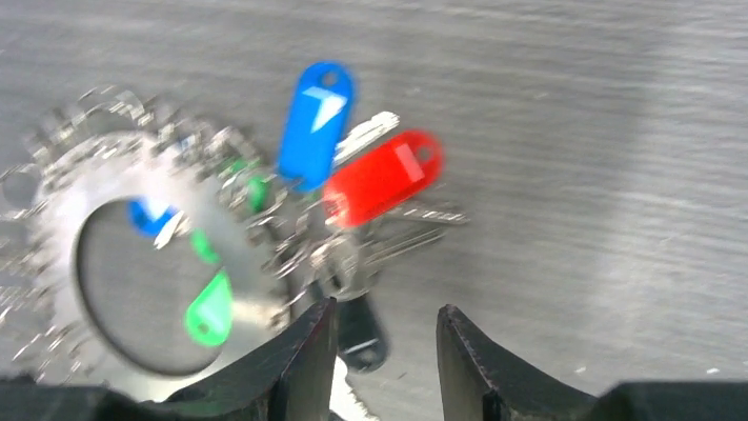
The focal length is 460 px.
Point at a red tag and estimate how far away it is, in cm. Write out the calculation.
Location: (382, 179)
Edges: (328, 212), (438, 144)
Span in the image = sqrt((438 - 328)^2 + (212 - 144)^2) = 129 px
Actual span: about 4.9 cm
Depth = focal length * actual span / span in the image = 460 * 4.9 / 129 = 17.5 cm
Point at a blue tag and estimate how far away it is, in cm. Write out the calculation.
Location: (320, 107)
Edges: (298, 189), (333, 62)
Span in the image = sqrt((333 - 298)^2 + (189 - 62)^2) = 132 px
Actual span: about 4.9 cm
Depth = focal length * actual span / span in the image = 460 * 4.9 / 132 = 17.1 cm
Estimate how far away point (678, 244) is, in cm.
15.5
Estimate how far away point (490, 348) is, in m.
0.10
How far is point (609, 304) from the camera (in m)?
0.17
